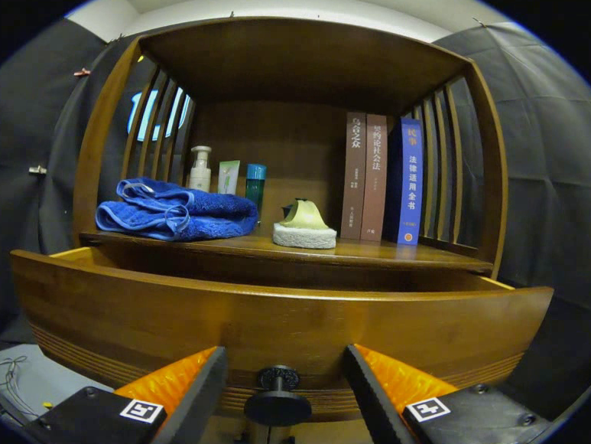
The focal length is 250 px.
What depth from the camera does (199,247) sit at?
0.240m

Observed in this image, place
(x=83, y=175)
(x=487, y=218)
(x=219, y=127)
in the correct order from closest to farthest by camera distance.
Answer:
(x=83, y=175) → (x=487, y=218) → (x=219, y=127)

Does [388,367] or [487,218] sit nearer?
[388,367]

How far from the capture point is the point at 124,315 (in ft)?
0.404

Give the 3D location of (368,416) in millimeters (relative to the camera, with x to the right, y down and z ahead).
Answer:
(34, 97, 74)

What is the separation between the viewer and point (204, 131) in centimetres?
57.0

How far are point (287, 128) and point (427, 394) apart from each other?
0.618m

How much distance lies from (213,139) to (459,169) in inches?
21.13

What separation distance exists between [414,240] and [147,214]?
0.412m

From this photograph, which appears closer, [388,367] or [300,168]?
[388,367]

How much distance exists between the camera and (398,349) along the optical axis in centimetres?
13.2

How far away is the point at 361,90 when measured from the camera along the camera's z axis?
1.562 feet

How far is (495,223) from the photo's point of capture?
0.242 metres

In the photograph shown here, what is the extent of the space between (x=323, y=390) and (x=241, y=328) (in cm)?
7.5

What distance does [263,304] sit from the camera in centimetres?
12.9

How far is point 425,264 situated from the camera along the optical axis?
24.1 centimetres

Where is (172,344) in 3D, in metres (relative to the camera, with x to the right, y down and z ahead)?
(-0.077, 0.085, 0.124)

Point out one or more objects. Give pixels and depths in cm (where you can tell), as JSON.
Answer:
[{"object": "pump bottle", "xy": [200, 168], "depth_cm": 47.3}, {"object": "wooden drawer", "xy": [268, 320], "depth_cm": 12.8}, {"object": "folded blue towel", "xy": [176, 211]}, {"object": "countertop shelf", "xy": [375, 253]}]
